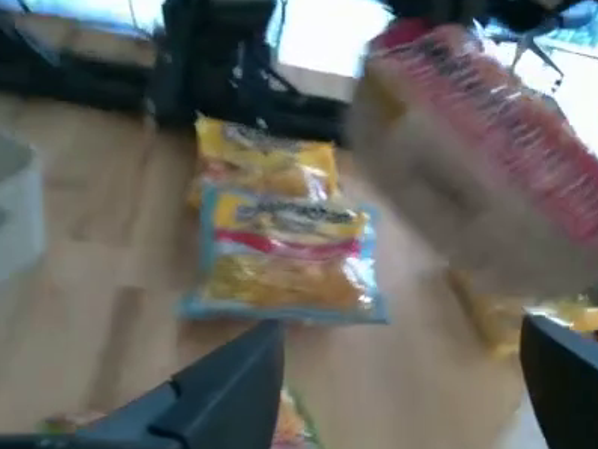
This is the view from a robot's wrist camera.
* **the yellow Maruchan packet at (253, 161) lateral offset (inches; use signs: + is left):** 4.2
* **the lime chili shrimp packet at (481, 166) side-to-side offset (inches; count left as positive):** -1.0
* **TCP to the yellow Maruchan packet at (253, 161) along tool axis (inches):** 13.6
* **fingertip plane to the lime chili shrimp packet at (481, 166) (inches):** 2.2
